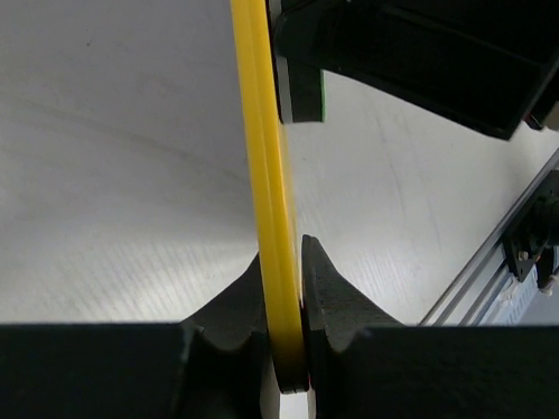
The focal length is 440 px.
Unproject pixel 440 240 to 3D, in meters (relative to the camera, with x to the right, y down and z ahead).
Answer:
(0.157, 0.030, 0.421)

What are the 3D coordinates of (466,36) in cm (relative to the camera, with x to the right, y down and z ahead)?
(5.5, -5.0, 12.4)

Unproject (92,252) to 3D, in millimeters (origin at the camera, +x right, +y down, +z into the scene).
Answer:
(-91, 21, 219)

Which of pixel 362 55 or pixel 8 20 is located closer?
pixel 362 55

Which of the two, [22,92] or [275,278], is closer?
[275,278]

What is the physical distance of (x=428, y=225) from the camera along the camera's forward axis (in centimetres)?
40.6

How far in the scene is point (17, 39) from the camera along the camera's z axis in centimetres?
19.6

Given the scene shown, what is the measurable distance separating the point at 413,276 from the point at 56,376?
0.388m

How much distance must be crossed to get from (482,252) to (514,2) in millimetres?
410

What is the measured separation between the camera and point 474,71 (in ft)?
0.420

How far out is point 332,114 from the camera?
316mm

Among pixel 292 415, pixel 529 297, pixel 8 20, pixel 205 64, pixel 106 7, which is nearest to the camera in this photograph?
pixel 8 20

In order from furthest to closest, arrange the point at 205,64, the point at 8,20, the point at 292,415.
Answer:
the point at 292,415 → the point at 205,64 → the point at 8,20

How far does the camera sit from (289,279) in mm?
76

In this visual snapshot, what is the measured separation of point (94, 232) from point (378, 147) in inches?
8.79

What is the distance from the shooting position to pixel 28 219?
201mm

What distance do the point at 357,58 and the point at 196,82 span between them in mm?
138

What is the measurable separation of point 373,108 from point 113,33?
0.202 metres

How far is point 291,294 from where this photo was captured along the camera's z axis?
3.04 inches

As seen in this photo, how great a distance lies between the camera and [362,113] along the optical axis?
33.8 centimetres

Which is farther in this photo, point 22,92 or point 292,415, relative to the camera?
point 292,415

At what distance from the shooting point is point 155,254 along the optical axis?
0.783 feet

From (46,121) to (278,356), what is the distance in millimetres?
177
